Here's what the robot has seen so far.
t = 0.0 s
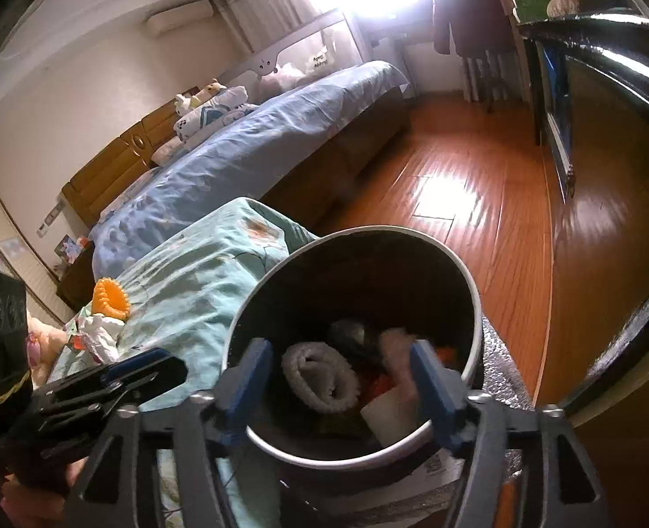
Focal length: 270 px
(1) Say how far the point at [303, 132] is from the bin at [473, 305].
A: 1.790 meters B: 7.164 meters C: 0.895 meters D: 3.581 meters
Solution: C: 0.895 meters
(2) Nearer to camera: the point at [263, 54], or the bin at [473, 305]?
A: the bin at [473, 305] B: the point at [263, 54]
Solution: A: the bin at [473, 305]
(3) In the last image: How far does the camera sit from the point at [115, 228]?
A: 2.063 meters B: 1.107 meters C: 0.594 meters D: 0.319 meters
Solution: C: 0.594 meters
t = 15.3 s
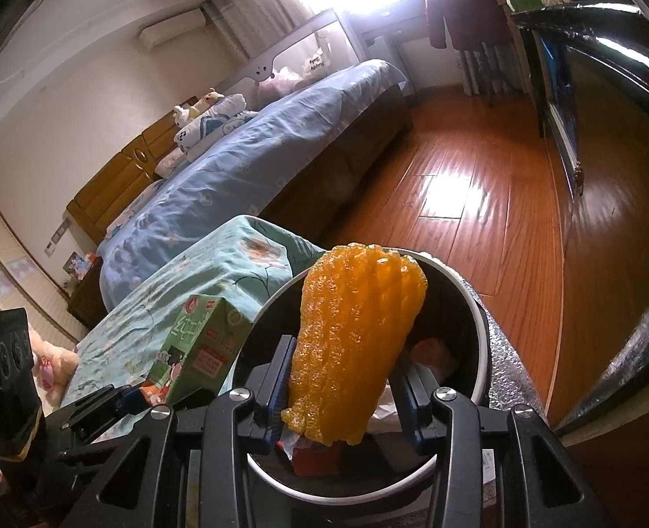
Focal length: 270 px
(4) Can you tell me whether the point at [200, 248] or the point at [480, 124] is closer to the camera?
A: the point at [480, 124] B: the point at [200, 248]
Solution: B: the point at [200, 248]
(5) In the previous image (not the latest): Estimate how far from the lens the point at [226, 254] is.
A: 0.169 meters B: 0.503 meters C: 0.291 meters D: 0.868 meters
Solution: C: 0.291 meters
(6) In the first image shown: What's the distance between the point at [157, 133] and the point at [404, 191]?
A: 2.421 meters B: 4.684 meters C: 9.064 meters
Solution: A: 2.421 meters
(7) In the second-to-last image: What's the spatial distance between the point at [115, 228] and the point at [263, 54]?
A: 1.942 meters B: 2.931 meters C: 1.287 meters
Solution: A: 1.942 meters
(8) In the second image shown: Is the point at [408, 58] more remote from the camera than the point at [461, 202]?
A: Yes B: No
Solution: A: Yes
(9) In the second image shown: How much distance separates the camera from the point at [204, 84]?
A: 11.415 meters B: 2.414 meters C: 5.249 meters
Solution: B: 2.414 meters
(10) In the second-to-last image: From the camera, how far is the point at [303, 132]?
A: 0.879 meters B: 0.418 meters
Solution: A: 0.879 meters
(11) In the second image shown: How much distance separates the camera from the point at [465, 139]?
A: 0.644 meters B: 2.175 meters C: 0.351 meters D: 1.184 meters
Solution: D: 1.184 meters
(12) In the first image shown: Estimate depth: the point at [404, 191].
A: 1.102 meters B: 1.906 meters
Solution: A: 1.102 meters
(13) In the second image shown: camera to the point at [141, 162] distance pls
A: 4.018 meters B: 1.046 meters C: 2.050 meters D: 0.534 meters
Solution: C: 2.050 meters
